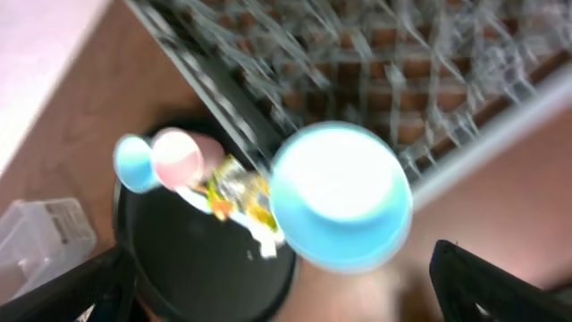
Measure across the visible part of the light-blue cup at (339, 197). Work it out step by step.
True size ≈ 12.2 cm
Opposite edges: (280, 226), (401, 168)
Apparent size = √((401 - 280)² + (226 - 168)²) = 134 px
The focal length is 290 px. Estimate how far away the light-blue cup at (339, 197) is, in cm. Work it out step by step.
Distance from the camera = focal length · true size / apparent size = 290 · 12.2 / 134 = 26.4 cm
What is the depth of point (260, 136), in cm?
35.7
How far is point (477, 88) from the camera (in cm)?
30.1
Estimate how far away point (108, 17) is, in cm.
52.5
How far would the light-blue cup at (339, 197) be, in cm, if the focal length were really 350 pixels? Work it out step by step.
Distance from the camera = focal length · true size / apparent size = 350 · 12.2 / 134 = 31.9 cm
